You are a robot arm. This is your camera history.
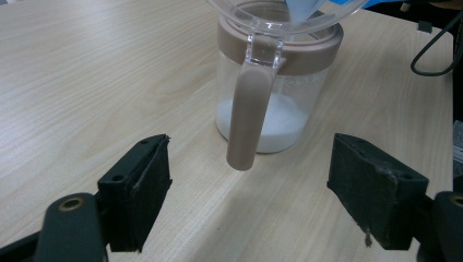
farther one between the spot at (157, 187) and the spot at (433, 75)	spot at (433, 75)
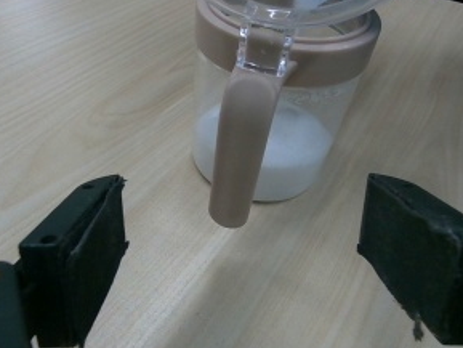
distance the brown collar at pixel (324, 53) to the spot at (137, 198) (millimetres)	119
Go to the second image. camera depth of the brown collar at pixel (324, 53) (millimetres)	129
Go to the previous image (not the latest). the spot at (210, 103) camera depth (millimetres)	234
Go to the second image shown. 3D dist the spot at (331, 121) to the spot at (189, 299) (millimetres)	104
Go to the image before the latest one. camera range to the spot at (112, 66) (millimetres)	265
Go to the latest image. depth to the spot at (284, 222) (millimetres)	188
